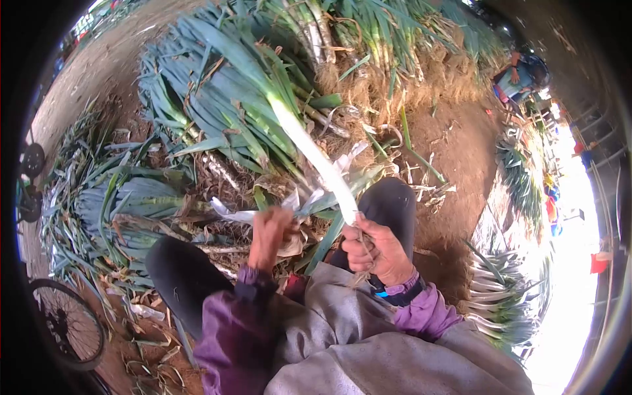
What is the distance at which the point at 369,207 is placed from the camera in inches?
17.86

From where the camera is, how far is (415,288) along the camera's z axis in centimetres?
31.1

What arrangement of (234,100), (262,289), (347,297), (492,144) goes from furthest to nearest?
(492,144) > (234,100) > (347,297) > (262,289)

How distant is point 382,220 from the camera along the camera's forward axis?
42.5 cm

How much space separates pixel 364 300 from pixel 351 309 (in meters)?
0.035

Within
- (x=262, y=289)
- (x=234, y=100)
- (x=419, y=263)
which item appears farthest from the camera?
(x=419, y=263)

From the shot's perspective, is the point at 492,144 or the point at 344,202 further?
the point at 492,144

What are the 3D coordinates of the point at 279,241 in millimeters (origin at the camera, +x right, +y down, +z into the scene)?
(-77, 64, 331)

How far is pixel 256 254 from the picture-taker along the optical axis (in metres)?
0.305

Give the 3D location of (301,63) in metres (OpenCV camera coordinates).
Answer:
(-0.096, -0.563, 0.671)

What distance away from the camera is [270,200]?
655 millimetres

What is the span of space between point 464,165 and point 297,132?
1.189m

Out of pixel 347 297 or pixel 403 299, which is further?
pixel 347 297

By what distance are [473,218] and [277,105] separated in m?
1.226

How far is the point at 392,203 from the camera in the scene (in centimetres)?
43.0

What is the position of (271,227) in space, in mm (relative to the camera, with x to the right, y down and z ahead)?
(-88, 39, 323)

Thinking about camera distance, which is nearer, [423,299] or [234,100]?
[423,299]

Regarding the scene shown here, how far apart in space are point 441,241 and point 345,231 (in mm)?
782

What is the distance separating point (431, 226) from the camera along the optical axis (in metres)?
0.883

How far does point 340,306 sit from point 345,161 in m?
0.446

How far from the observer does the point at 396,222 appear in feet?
1.369

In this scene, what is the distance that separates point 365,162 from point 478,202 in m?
0.963

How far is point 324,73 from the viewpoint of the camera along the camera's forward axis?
1.806 ft
